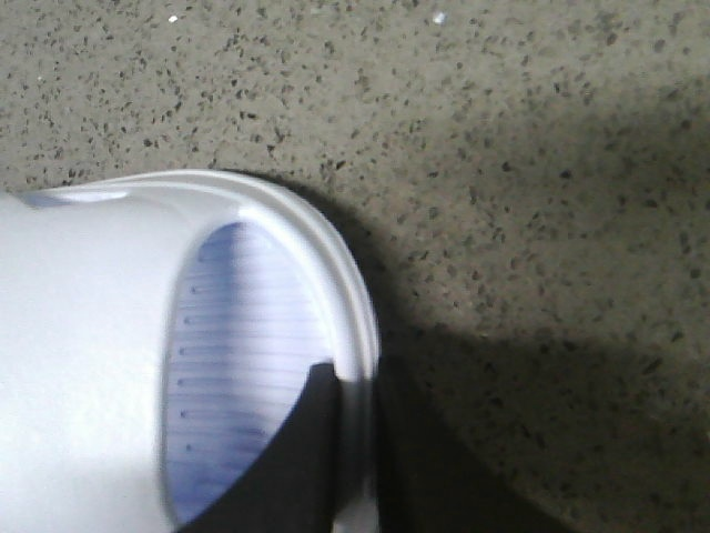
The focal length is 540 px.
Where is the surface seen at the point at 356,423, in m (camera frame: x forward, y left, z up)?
(0.091, 0.000, -0.028)

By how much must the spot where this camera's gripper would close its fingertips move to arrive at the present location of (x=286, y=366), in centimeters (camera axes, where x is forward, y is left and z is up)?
(1.4, 1.8, 0.5)

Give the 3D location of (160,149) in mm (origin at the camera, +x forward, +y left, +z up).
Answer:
(175, 64, 34)

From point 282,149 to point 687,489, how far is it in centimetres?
13.1

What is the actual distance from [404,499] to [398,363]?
4.1cm

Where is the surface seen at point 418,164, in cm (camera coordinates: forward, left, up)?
(14.6, -1.6, 2.4)

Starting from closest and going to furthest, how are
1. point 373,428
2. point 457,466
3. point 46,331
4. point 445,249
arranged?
point 457,466, point 373,428, point 46,331, point 445,249

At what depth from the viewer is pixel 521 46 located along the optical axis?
0.140 meters

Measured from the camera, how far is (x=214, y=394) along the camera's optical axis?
0.439ft

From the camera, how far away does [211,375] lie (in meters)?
0.134

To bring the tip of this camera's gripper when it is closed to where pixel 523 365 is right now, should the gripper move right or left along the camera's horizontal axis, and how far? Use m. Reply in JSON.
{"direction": "right", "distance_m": 0.039}

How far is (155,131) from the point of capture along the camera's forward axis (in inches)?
6.95

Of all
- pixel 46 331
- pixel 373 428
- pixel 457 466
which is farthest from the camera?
pixel 46 331

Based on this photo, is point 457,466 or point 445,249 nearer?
point 457,466

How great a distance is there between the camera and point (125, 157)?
179 mm

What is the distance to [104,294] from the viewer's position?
12.0 cm

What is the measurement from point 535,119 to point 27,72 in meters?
0.179

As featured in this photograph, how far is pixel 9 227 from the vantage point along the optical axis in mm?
131

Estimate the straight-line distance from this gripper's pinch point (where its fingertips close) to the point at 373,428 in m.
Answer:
0.020

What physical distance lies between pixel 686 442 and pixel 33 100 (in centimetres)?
22.4

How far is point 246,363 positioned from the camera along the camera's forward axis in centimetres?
13.3

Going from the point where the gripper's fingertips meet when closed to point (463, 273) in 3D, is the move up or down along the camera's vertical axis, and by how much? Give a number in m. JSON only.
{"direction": "up", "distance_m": 0.027}

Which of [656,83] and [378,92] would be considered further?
[378,92]

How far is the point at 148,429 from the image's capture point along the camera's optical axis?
0.111m

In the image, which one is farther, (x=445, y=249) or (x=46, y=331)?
(x=445, y=249)

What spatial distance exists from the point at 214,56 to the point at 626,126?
0.397 ft

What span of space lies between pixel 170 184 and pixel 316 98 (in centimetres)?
4.8
